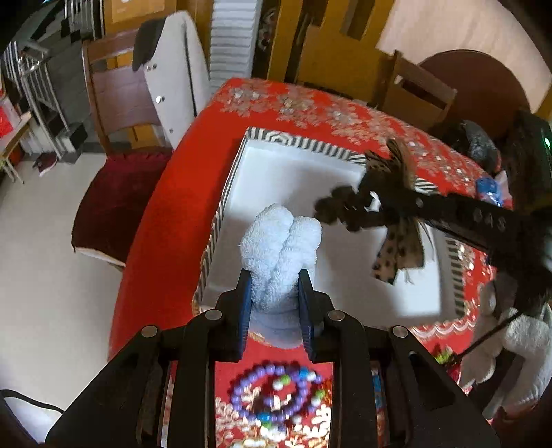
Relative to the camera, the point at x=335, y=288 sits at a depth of 214 millimetres.
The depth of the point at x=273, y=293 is 104 millimetres.
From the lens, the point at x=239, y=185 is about 254 millimetres away.
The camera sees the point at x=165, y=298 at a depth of 181 millimetres.
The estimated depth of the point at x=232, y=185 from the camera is 245 millimetres.
